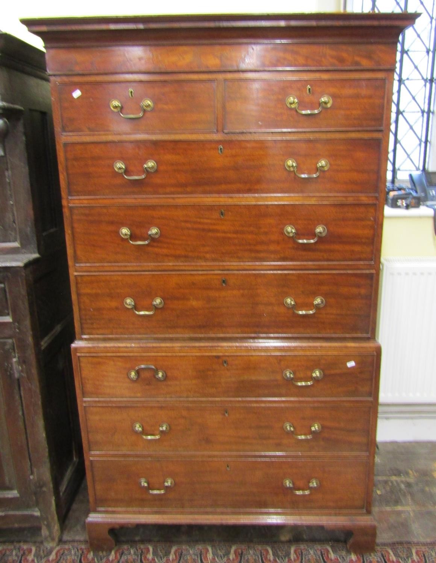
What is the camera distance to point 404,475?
186 cm

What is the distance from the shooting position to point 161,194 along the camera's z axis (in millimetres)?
1275

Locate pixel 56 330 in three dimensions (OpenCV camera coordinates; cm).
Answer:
(-57, 17, 159)

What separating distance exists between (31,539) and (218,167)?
1.44m

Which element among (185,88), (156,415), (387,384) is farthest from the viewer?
(387,384)

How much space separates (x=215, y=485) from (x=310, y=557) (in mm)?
404

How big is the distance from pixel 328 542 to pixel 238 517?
0.34 metres

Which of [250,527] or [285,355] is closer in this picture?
[285,355]

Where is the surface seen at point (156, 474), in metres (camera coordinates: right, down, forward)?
(-0.20, 0.64, 1.49)

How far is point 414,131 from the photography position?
2055 mm

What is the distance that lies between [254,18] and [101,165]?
551mm

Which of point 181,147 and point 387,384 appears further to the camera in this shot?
point 387,384

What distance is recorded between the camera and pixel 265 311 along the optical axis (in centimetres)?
135

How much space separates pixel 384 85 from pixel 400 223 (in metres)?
0.77

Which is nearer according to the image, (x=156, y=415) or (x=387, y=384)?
(x=156, y=415)

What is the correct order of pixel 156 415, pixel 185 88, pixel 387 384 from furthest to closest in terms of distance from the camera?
pixel 387 384 > pixel 156 415 > pixel 185 88

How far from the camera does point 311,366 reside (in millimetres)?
1382

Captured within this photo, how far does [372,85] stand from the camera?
1200mm

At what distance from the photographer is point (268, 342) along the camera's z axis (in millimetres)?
1375

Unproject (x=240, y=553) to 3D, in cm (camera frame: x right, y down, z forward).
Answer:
(8, 92, 153)

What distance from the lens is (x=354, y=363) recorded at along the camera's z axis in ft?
4.50

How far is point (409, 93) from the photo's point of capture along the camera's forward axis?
201 cm

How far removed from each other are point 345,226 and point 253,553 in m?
1.13
